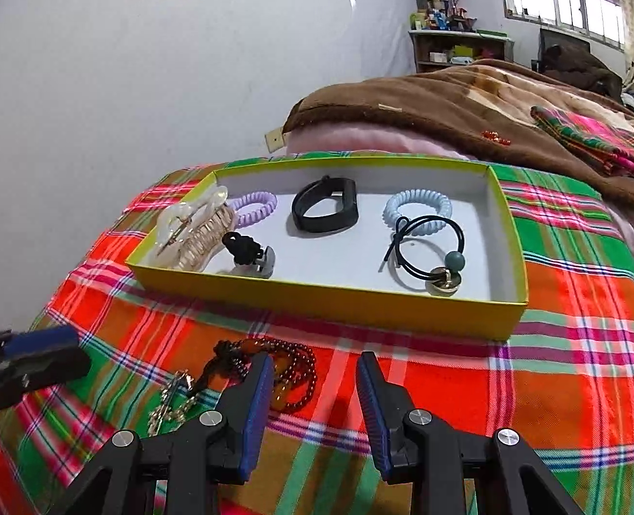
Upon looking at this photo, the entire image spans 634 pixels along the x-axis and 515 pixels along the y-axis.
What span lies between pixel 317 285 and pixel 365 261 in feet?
0.202

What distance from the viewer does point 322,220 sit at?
0.733ft

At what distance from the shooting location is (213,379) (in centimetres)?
15.5

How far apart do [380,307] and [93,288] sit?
0.929ft

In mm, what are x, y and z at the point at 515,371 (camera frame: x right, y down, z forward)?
(102, 55, 120)

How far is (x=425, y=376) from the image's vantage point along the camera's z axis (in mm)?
133

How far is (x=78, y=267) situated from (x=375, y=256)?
0.355 metres

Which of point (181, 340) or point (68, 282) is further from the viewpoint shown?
point (68, 282)

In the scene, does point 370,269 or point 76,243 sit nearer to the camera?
point 370,269

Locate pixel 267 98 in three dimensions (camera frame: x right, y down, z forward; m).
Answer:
(-0.205, -0.675, 1.126)

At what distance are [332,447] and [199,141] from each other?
1095mm

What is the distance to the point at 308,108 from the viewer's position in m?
0.512

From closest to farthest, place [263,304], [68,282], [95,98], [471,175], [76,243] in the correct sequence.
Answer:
[263,304] → [471,175] → [68,282] → [95,98] → [76,243]

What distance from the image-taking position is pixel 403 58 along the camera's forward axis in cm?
171.7

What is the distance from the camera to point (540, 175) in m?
0.251

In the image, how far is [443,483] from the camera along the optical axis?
0.048 meters

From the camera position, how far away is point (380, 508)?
9.1 cm
